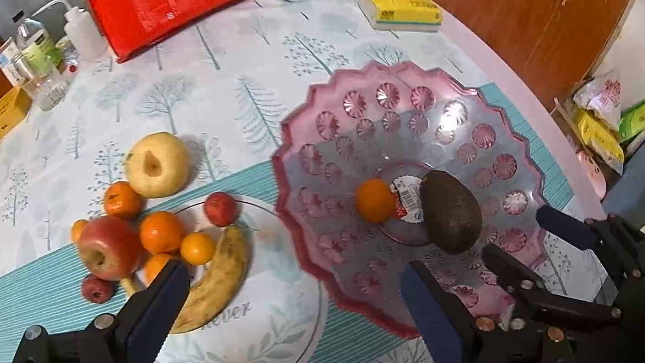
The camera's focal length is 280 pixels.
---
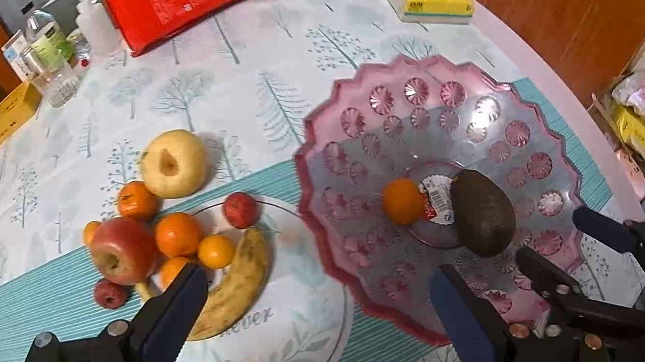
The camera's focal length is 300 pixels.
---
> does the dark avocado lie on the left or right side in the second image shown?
Right.
